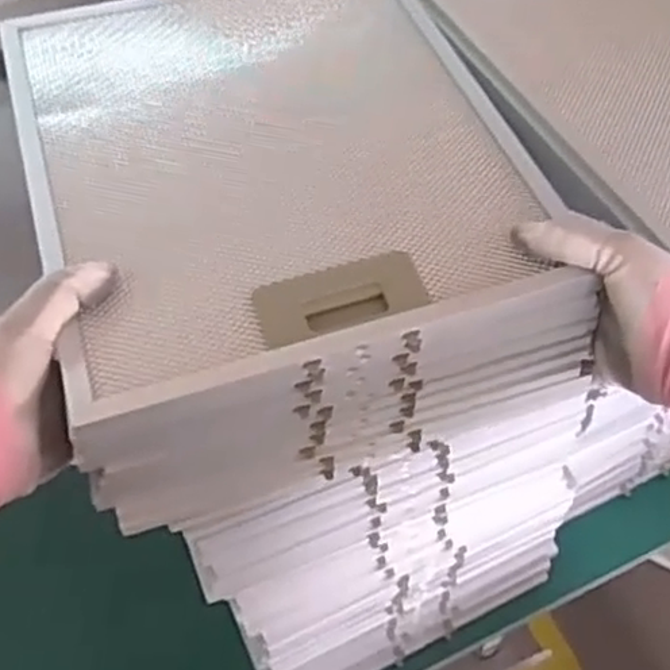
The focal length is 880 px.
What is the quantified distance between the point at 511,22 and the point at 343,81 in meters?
0.35

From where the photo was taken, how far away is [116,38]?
588mm

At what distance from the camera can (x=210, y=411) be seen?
0.45 meters

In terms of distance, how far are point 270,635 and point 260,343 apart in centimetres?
30.4

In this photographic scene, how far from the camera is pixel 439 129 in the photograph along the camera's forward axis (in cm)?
54.4

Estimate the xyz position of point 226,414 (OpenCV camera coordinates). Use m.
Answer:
(-0.054, 0.040, 0.455)

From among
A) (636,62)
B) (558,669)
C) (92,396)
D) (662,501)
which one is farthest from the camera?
(558,669)

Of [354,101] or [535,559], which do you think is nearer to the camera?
[354,101]

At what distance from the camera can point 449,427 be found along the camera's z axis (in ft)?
1.80

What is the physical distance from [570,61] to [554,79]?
0.076ft

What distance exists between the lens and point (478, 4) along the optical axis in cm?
86.1

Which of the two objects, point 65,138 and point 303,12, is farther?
point 303,12

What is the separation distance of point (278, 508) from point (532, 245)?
21.8cm

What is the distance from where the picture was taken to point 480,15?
2.836 feet

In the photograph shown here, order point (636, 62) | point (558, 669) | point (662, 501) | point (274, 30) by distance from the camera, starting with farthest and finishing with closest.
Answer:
point (558, 669), point (662, 501), point (636, 62), point (274, 30)

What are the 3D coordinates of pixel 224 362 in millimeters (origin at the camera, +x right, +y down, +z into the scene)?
(-53, 13, 439)

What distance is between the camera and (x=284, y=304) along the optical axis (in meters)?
0.45

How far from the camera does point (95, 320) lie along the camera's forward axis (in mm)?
453

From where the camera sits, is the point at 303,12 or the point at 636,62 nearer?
the point at 303,12

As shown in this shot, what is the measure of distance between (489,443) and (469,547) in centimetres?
14.9

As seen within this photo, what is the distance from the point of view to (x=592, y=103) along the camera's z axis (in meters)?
0.81

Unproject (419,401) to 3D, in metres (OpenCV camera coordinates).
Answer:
(0.047, 0.037, 0.490)

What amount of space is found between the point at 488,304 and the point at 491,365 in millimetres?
55
